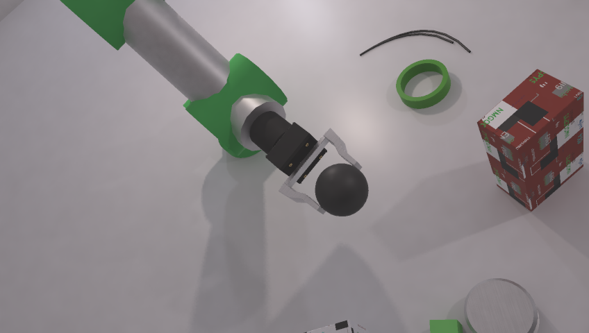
Operator: Check the photo: how much farther is pixel (x=153, y=254) than pixel (x=551, y=50)? Use a full sentence.
Robot: With pixel (x=551, y=50) set to zero depth, pixel (x=153, y=254) sits at 221 mm.
Operator: How much distance lies between the box seen at (x=535, y=138) and the ball seen at (x=342, y=189), point to point? Use a full sentence.
Robot: Taking depth into account, the box seen at (x=535, y=138) and the ball seen at (x=342, y=189) are 224 mm apart.
Operator: How much distance separates the camera from the box seen at (x=535, y=138)? Use a full sentence.
Robot: The depth of the box seen at (x=535, y=138) is 505 mm.
Operator: Guess how far the ball seen at (x=342, y=189) is from the lens. Use a full sentence.
Robot: The estimated depth of the ball seen at (x=342, y=189) from the camera is 528 mm.
Operator: What distance separates pixel (x=185, y=273) from the camera? Use a full sentence.
Robot: The distance between the lens and pixel (x=185, y=273) is 888 mm.
Operator: What is the depth value of pixel (x=202, y=27)? Use a full sentence.
Robot: From where the picture was taken, pixel (x=202, y=27) is about 1325 mm away.
Operator: Does the camera see pixel (x=264, y=153) at a greater distance than pixel (x=403, y=139)?
Robot: Yes
